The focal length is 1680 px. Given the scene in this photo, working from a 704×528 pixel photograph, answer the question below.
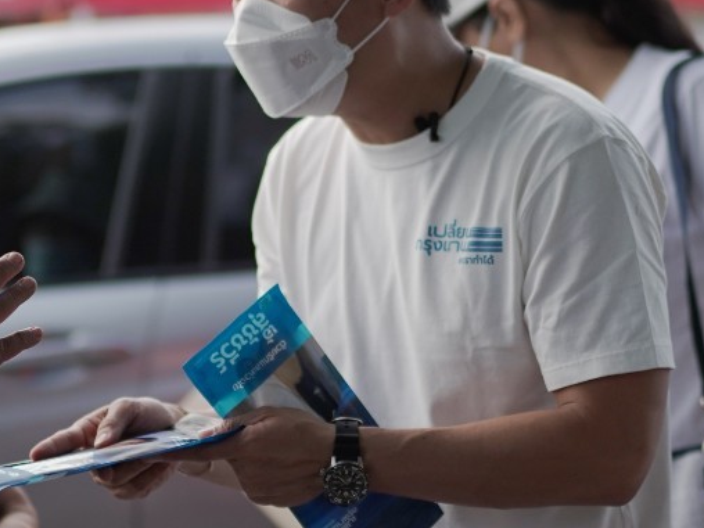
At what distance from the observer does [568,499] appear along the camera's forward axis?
6.65 ft

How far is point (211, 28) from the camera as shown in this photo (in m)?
4.48

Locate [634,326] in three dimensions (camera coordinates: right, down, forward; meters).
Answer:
(0.33, 0.07, 2.02)

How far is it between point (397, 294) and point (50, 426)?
1.96 meters

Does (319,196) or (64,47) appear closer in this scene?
(319,196)

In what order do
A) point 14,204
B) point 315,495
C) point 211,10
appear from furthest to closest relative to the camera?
point 211,10 → point 14,204 → point 315,495

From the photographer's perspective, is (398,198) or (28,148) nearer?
(398,198)

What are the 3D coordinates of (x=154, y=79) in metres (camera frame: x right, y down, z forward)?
(-0.51, -0.48, 4.30)

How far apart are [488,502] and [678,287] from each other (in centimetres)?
92

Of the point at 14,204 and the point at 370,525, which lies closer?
the point at 370,525

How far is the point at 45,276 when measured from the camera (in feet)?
13.5

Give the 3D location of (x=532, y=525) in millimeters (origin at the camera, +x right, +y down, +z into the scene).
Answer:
(221, 323, 2117)

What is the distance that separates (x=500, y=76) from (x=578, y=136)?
6.4 inches

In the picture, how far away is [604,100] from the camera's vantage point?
2972mm

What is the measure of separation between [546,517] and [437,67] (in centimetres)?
59

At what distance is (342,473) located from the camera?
6.55 ft

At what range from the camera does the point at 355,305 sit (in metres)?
2.24

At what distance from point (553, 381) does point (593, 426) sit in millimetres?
70

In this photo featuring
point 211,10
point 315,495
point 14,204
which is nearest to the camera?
point 315,495

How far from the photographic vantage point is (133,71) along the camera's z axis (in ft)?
14.1

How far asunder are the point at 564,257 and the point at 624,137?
189 millimetres

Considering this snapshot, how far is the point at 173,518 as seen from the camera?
4.04 meters

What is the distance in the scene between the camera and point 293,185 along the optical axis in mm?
2423
